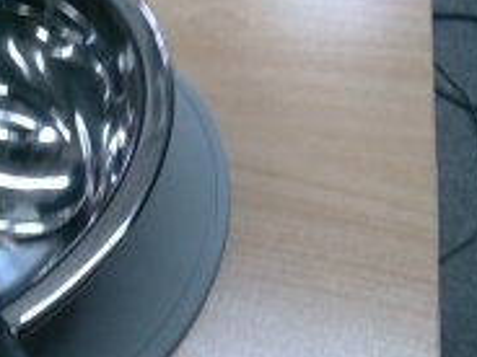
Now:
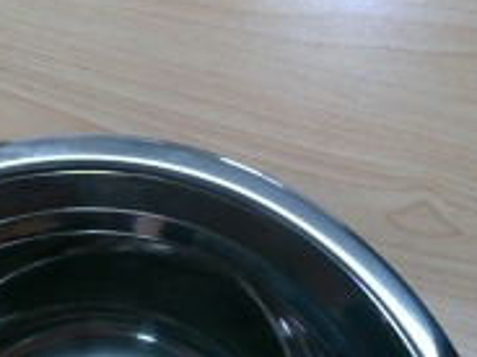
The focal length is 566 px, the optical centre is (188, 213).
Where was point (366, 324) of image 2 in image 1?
[96, 7]
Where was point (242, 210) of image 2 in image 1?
out of view
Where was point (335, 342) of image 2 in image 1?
[87, 34]
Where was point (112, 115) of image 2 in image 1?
out of view
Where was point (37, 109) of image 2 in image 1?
out of view
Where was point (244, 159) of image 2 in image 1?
out of view
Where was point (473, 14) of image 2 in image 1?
out of view
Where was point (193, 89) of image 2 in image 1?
out of view
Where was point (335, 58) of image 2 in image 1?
out of view
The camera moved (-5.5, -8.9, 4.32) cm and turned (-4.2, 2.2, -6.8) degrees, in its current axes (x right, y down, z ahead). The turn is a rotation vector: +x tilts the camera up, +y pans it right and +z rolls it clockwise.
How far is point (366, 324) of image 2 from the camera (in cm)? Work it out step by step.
In image 1: (96, 7)
Lens distortion: small
Without the rotation = (96, 7) rotated by (4.2, -2.2, 6.8) degrees = (99, -54)
Shift in y = -54 - 324 = -378 px
Pixels from centre = -54 - 213 = -267 px
Depth = (focal length * move down - pixels from centre * move ahead) / shift = (566 * (-8.9) - (-267) * 4.32) / (-378) = (-5037.4 - (-1153.44)) / (-378) = -3883.96 / (-378) = 10.3 cm
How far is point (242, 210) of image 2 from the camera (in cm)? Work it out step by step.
In image 1: out of view, so can't triangulate
Depth by eye ~ 10.8 cm
